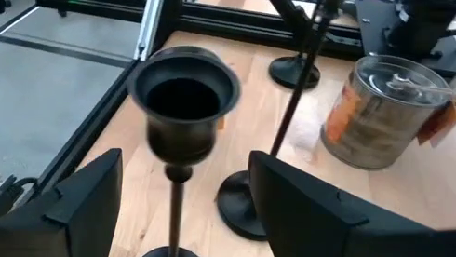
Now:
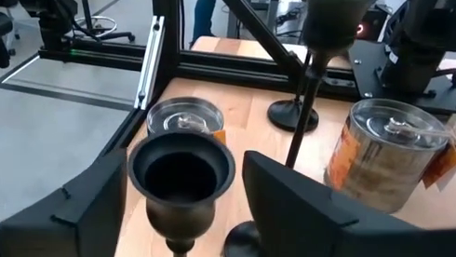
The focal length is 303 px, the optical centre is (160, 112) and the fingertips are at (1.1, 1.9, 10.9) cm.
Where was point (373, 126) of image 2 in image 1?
[376, 82]
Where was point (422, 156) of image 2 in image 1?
[421, 113]
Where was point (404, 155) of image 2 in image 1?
[403, 112]
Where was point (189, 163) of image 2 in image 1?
[192, 89]
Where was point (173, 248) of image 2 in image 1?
[172, 175]
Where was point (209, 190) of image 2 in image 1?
[212, 113]
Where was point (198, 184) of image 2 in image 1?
[201, 111]
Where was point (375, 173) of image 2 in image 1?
[372, 129]
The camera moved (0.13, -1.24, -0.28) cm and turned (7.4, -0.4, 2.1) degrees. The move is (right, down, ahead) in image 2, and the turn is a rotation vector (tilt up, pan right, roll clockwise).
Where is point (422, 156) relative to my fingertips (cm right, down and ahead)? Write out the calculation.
Same point in image 1: (421, 113)
Lens distortion: small, but there's too little parallax to triangulate reliably
Estimated depth ≈ 25.0 cm
Right of the camera ≈ 22.0 cm
Down from the camera ≈ 3.7 cm
From the fingertips = (right, down, depth) - fingertips = (22.0, 3.7, 25.0) - (1.1, 1.9, 10.9) = (20.9, 1.8, 14.1) cm
Would closing now pinch that exact spot? no
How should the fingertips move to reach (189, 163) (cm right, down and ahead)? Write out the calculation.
Same point in image 1: (192, 89)
Lens distortion: small
With the camera's turn undone = (192, 89) rotated by (-7.4, 0.4, -2.1) degrees = (194, 127)
Parallax in y = 127 - 163 = -36 px
Pixels from centre = 127 - 112 = 15 px
Depth = (focal length · move down - pixels from centre · move ahead) / parallax = (303 · (-1.24) - 15 · (-0.28)) / (-36) = (-375.72 - (-4.2)) / (-36) = -371.52 / (-36) = 10.3 cm
Right of the camera = (x - centre x) · depth / focal length = (189 - 160) · 10.3 / 303 = 1.0 cm
Down from the camera = (y - centre y) · depth / focal length = (163 - 112) · 10.3 / 303 = 1.7 cm
From the fingertips = (right, down, depth) - fingertips = (1.0, 1.7, 10.3) - (1.1, 1.9, 10.9) = (-0.1, -0.2, -0.6) cm
Would closing now pinch that exact spot? yes
